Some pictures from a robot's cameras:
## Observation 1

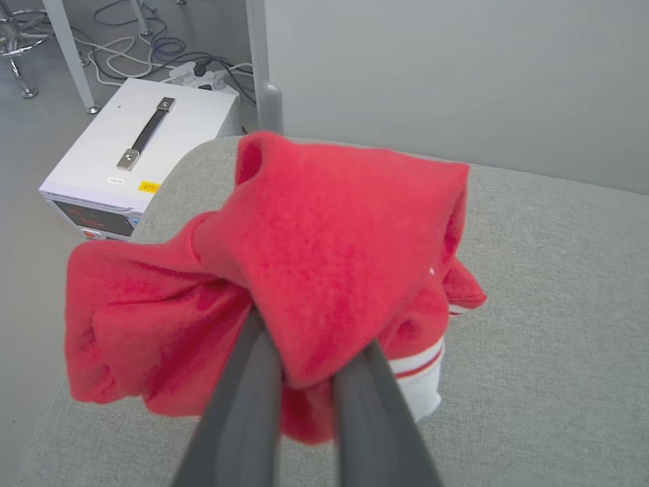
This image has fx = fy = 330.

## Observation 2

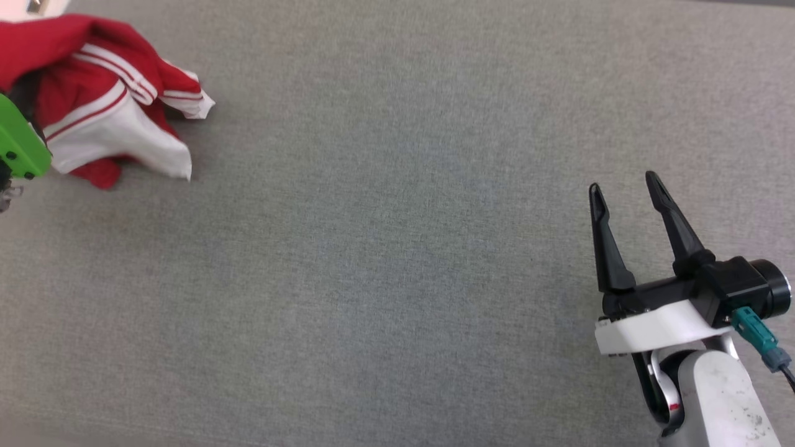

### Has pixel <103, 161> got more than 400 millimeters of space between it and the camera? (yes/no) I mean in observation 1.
Yes

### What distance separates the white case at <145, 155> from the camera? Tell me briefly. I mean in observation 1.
It's roughly 588 millimeters from the lens.

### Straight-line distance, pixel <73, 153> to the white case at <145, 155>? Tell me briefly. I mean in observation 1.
Best guess: 142 millimeters.

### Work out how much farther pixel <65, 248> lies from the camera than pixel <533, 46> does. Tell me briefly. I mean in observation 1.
235 millimeters farther.

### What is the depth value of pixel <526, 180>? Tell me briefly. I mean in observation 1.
The depth is 366 millimeters.

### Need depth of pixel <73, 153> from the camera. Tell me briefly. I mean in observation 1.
Approximately 574 millimeters.

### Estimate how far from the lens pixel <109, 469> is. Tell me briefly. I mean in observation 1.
The depth is 212 millimeters.

